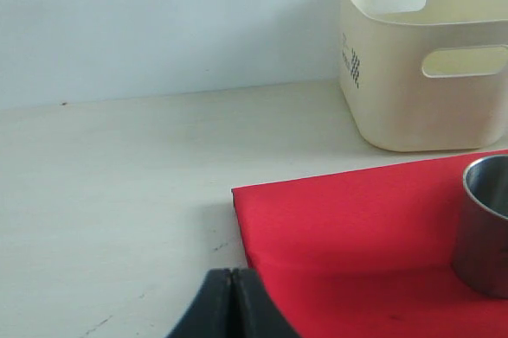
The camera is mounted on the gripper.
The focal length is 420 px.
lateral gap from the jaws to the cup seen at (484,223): right: 16 centimetres
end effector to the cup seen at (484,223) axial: 15 centimetres
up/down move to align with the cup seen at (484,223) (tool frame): down: 5 centimetres
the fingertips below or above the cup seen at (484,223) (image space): below
